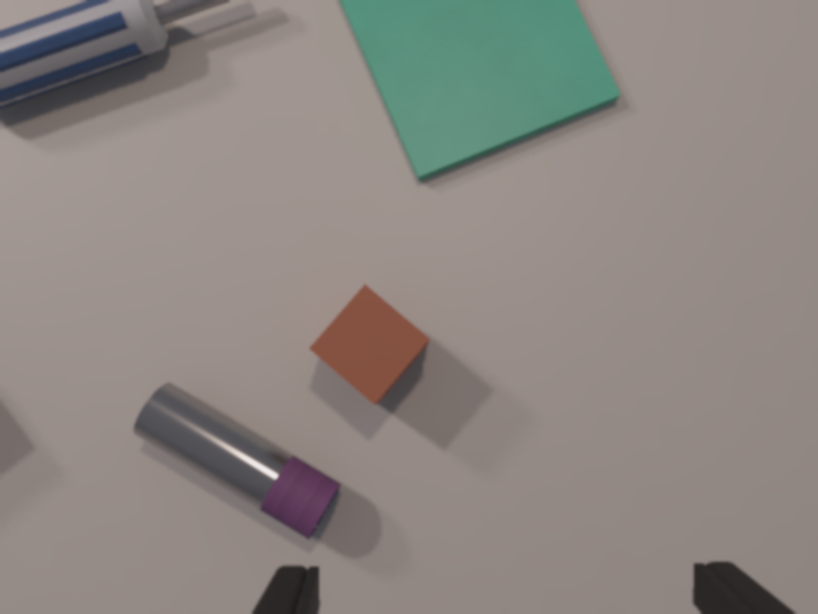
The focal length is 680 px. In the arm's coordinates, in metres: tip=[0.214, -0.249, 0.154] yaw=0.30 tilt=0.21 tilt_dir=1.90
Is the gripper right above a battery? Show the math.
Battery: pixel (237, 458)
Where the gripper would land: (468, 514)
Error right in the image ≈ -0.078 m
Error up in the image ≈ 0.023 m
Image right, in the arm's axes = (cos(yaw), sin(yaw)) = (cos(0.30), sin(0.30)) = (0.955, 0.296)
Image up, in the arm's axes = (-sin(yaw), cos(yaw)) = (-0.296, 0.955)
Move = error right × image right + error up × image up = -0.078 × (0.955, 0.296) + 0.023 × (-0.296, 0.955) = (-0.081, -0.001) m
Target = tip + move = (0.214, -0.249) + (-0.081, -0.001) = (0.133, -0.250) m
Distance to move = √((-0.081)² + (-0.001)²) = 0.081 m
Lined up (within 0.02 m)? 0.081 ≥ 0.02, so no
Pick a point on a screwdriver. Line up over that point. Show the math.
Screwdriver: pixel (83, 42)
Where the gripper would land: (468, 514)
Error right in the image ≈ -0.136 m
Error up in the image ≈ 0.169 m
Image right, in the arm's axes = (cos(yaw), sin(yaw)) = (cos(0.30), sin(0.30)) = (0.955, 0.296)
Image up, in the arm's axes = (-sin(yaw), cos(yaw)) = (-0.296, 0.955)
Move = error right × image right + error up × image up = -0.136 × (0.955, 0.296) + 0.169 × (-0.296, 0.955) = (-0.180, 0.121) m
Target = tip + move = (0.214, -0.249) + (-0.180, 0.121) = (0.034, -0.128) m
Distance to move = √((-0.180)² + 0.121²) = 0.217 m
Lined up already (within 0.02 m)? 0.217 ≥ 0.02, so no
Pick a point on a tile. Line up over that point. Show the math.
Tile: pixel (478, 72)
Where the gripper would land: (468, 514)
Error right in the image ≈ 0.007 m
Error up in the image ≈ 0.164 m
Image right, in the arm's axes = (cos(yaw), sin(yaw)) = (cos(0.30), sin(0.30)) = (0.955, 0.296)
Image up, in the arm's axes = (-sin(yaw), cos(yaw)) = (-0.296, 0.955)
Move = error right × image right + error up × image up = 0.007 × (0.955, 0.296) + 0.164 × (-0.296, 0.955) = (-0.042, 0.159) m
Target = tip + move = (0.214, -0.249) + (-0.042, 0.159) = (0.172, -0.090) m
Distance to move = √((-0.042)² + 0.159²) = 0.164 m
Lined up already (within 0.02 m)? 0.164 ≥ 0.02, so no
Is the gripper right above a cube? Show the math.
Cube: pixel (369, 344)
Where the gripper would land: (468, 514)
Error right in the image ≈ -0.034 m
Error up in the image ≈ 0.059 m
Image right, in the arm's axes = (cos(yaw), sin(yaw)) = (cos(0.30), sin(0.30)) = (0.955, 0.296)
Image up, in the arm's axes = (-sin(yaw), cos(yaw)) = (-0.296, 0.955)
Move = error right × image right + error up × image up = -0.034 × (0.955, 0.296) + 0.059 × (-0.296, 0.955) = (-0.050, 0.046) m
Target = tip + move = (0.214, -0.249) + (-0.050, 0.046) = (0.164, -0.203) m
Distance to move = √((-0.050)² + 0.046²) = 0.068 m
Lined up (within 0.02 m)? 0.068 ≥ 0.02, so no
